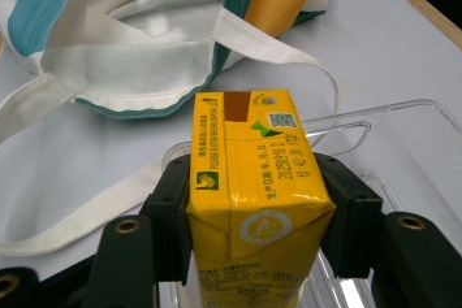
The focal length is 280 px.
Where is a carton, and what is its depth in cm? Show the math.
Position in the image: (260, 209)
Edge pixels: (189, 201), (329, 199)
Apparent size = √((329 - 189)² + (201 - 199)²) = 140 px
Physical size ≈ 3.5 cm
Distance = focal length · physical size / apparent size = 280 · 3.5 / 140 = 7.0 cm
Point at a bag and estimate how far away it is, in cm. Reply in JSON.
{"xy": [122, 56], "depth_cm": 25.3}
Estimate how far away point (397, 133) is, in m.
0.249
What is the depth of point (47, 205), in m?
0.212
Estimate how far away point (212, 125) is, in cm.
8.8
